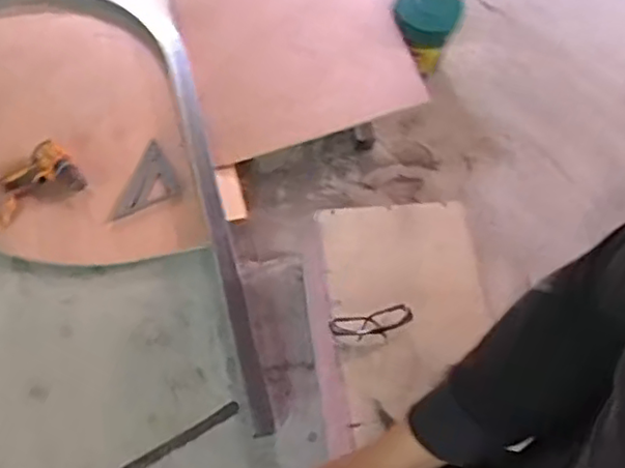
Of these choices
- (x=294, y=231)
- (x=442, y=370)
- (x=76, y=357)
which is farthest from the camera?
(x=294, y=231)

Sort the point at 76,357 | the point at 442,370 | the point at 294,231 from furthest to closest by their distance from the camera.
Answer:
the point at 294,231
the point at 76,357
the point at 442,370

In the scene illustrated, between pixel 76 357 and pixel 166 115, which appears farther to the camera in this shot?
pixel 166 115

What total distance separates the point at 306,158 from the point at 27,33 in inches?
30.72

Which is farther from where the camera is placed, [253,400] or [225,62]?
[225,62]

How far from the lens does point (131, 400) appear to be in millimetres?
1307

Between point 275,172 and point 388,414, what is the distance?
65.6 centimetres

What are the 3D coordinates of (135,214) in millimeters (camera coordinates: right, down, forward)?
(-409, -43, 1481)

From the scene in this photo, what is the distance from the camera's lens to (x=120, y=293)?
1.393 meters

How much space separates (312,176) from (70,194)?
56.1 cm

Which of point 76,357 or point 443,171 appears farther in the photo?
point 443,171

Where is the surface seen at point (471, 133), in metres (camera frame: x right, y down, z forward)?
(0.381, -0.249, 1.665)

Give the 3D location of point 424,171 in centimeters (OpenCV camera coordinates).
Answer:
(26.2, -15.2, 162.2)

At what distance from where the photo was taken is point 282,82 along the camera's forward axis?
1.650m

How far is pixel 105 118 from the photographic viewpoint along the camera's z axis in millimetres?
1578

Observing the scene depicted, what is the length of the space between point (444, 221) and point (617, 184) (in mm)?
579

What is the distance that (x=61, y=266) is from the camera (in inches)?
55.38

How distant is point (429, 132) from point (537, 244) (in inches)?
14.05

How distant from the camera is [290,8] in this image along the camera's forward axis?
1607mm

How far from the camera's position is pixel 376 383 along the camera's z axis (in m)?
1.125

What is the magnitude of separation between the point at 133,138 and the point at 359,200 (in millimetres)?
564

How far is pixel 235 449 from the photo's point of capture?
1.286 m

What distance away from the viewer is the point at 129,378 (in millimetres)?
1325
